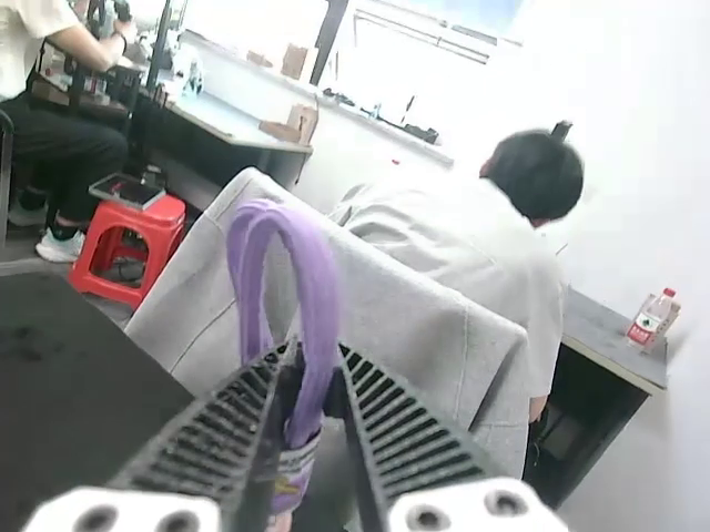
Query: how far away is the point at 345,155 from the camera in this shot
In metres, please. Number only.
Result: 1.981
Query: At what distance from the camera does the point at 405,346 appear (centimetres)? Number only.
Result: 61.4
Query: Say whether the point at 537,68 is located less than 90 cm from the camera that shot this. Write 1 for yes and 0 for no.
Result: 0
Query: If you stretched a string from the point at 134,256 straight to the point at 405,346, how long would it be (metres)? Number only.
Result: 1.351
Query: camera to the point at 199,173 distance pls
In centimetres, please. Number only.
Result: 186.8
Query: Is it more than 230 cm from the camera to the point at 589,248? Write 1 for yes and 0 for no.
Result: 0
